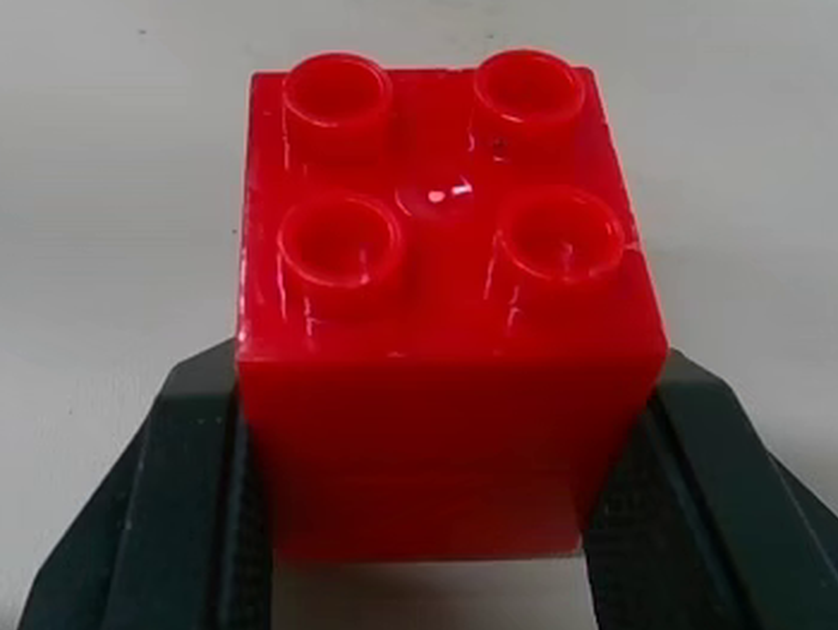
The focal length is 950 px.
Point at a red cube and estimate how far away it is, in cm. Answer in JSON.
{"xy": [453, 331], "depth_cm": 6.8}
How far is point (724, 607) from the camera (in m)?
0.06
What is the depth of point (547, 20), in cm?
13.5
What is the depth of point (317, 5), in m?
0.14
